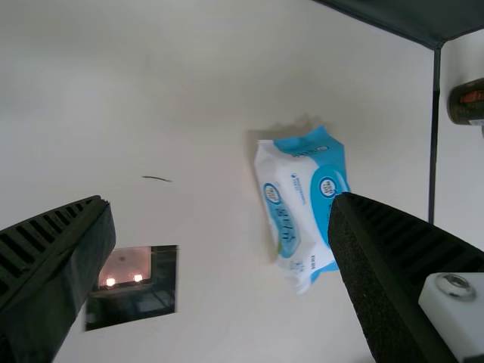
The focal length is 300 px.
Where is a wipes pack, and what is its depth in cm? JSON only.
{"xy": [291, 212], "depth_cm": 25.0}
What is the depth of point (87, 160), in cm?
20.8
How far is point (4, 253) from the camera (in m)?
0.077
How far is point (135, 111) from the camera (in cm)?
22.3
